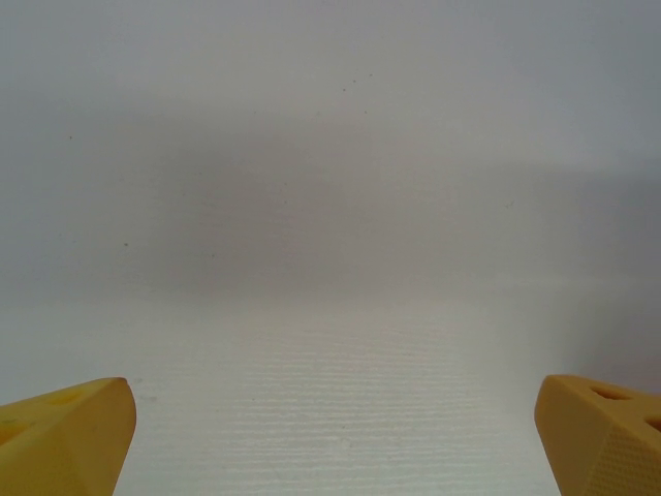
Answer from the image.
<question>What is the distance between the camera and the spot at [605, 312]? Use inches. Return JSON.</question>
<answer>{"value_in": 9.2}</answer>
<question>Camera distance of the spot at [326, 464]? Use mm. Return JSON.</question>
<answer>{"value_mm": 187}</answer>
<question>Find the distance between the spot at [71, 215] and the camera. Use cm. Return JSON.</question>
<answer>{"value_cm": 18.5}</answer>
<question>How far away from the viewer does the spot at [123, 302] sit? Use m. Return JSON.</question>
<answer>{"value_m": 0.183}</answer>
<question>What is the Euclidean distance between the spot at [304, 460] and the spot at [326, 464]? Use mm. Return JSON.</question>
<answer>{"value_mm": 11}</answer>
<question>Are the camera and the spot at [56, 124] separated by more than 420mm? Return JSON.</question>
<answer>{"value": false}</answer>
